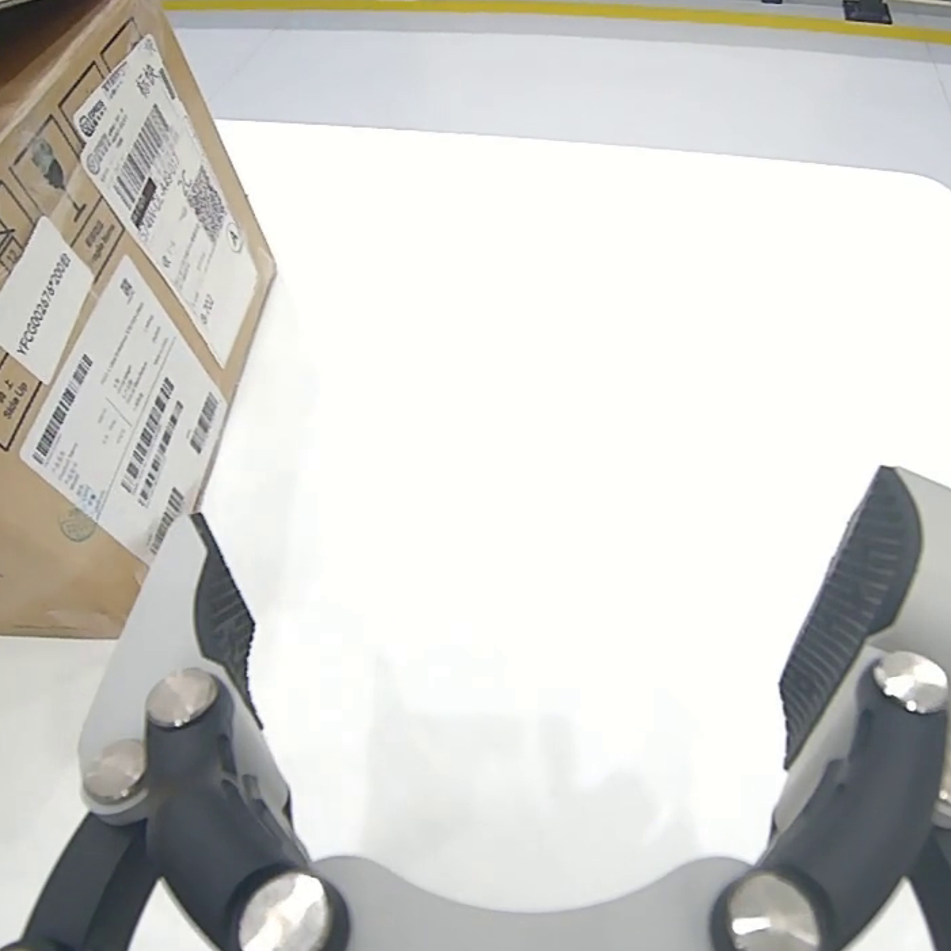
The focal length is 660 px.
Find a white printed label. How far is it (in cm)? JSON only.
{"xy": [143, 158], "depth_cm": 25.6}
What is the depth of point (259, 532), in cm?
30.2
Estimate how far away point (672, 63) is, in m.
1.834
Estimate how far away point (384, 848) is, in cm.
23.1
